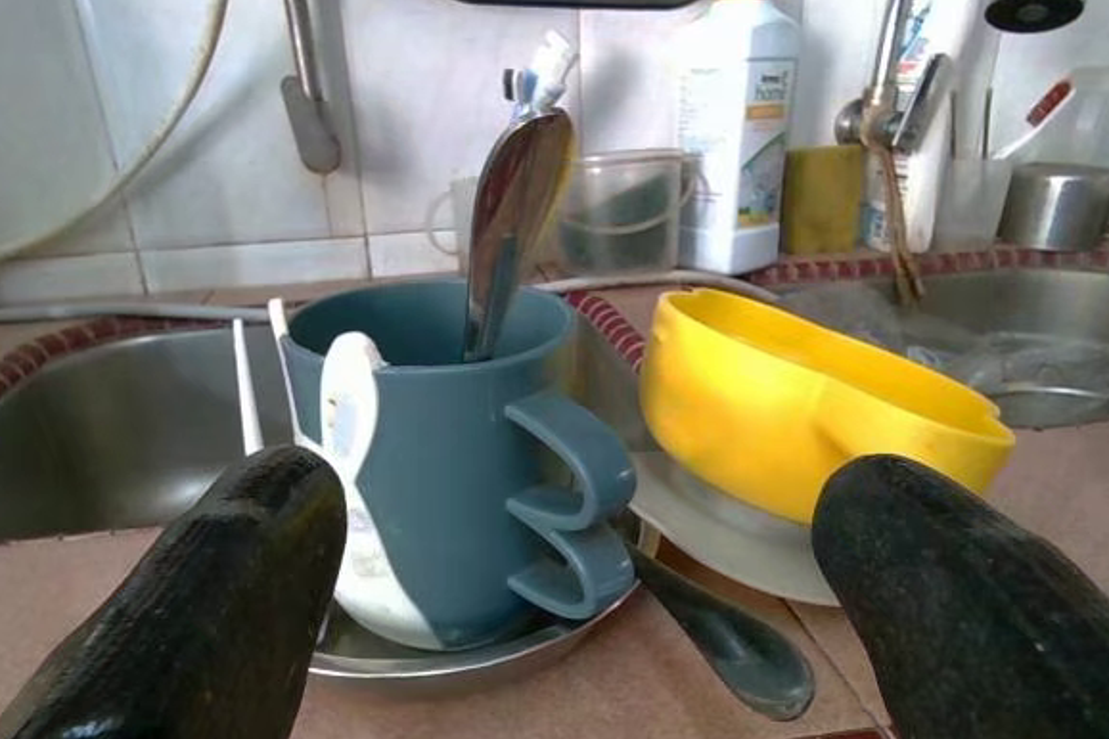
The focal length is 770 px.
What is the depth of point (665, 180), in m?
0.585
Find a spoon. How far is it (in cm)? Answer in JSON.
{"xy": [759, 665], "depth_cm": 16.3}
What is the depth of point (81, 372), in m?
0.547
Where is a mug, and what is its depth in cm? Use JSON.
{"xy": [491, 537], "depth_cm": 19.9}
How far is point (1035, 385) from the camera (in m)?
0.653
